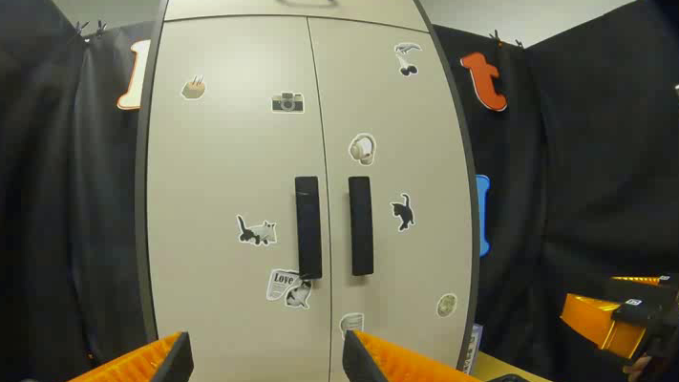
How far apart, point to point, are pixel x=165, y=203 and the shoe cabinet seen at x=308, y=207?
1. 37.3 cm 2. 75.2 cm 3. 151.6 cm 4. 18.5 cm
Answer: 4
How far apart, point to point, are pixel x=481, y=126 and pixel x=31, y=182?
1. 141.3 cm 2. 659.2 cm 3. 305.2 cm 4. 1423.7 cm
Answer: 1
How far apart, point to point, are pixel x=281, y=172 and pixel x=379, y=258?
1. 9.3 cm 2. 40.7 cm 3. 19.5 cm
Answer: 3
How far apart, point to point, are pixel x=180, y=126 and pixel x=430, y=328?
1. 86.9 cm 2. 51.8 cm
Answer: 2
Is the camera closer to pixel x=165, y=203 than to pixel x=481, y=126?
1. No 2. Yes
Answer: 2
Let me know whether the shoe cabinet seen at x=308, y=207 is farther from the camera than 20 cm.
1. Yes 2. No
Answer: 1
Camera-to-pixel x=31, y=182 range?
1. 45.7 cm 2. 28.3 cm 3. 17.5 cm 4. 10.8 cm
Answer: 1
